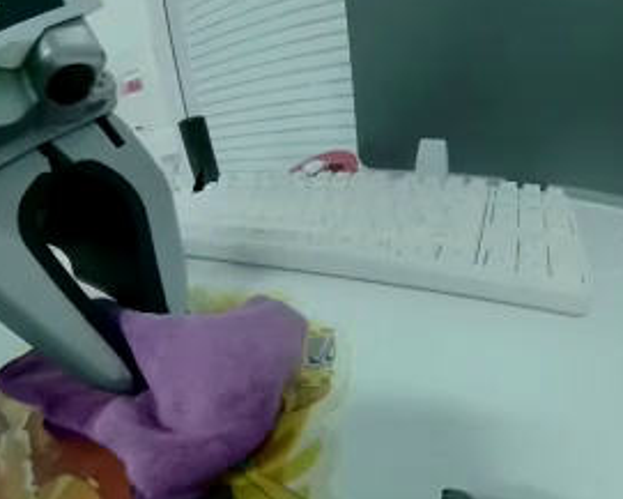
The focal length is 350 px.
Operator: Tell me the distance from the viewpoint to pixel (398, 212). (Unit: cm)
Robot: 25.3 cm or so.
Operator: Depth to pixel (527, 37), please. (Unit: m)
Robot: I'd say 0.316 m.
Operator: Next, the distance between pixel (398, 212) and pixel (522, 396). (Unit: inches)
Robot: Close to 6.2 in.
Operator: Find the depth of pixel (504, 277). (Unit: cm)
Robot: It's 18.2 cm away.
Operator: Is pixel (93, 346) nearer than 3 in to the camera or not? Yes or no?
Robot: No
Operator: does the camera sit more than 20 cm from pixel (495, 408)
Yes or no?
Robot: No
